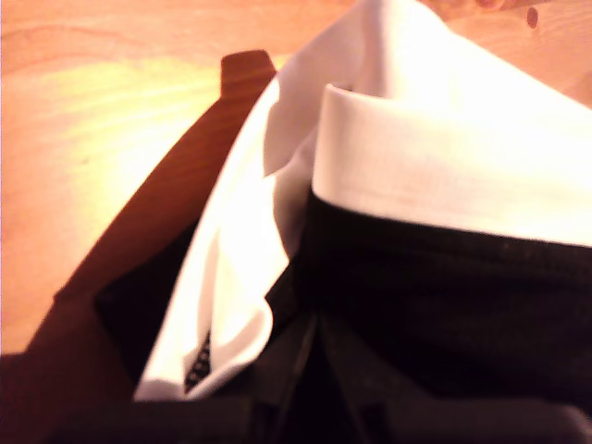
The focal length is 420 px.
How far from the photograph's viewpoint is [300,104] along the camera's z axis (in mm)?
117

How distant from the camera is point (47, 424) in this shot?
102 mm

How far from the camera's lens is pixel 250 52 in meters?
0.133

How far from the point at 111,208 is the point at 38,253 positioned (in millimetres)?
20

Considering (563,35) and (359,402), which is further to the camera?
(563,35)

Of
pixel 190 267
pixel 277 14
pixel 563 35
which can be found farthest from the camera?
pixel 563 35

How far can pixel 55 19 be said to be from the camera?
4.04 inches

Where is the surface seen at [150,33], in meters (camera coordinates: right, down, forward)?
(-0.043, -0.054, 0.115)

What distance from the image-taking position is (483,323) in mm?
115

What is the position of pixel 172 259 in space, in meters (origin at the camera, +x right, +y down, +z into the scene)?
(-0.037, 0.008, 0.116)

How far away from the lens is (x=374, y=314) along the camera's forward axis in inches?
4.66

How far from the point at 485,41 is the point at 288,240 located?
0.156 meters

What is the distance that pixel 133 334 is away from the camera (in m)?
0.111

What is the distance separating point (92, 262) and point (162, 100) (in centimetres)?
4.8

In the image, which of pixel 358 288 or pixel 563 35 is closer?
pixel 358 288

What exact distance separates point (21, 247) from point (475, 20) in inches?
8.11

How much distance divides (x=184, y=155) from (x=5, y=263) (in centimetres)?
5.1

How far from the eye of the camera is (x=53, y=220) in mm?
103

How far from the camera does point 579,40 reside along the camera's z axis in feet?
0.859

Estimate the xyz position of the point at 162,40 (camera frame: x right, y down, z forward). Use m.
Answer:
(-0.040, -0.053, 0.117)

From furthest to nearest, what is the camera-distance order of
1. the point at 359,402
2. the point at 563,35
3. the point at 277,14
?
the point at 563,35 > the point at 277,14 > the point at 359,402

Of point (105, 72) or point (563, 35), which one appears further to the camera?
point (563, 35)

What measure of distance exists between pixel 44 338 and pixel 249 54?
0.098 meters
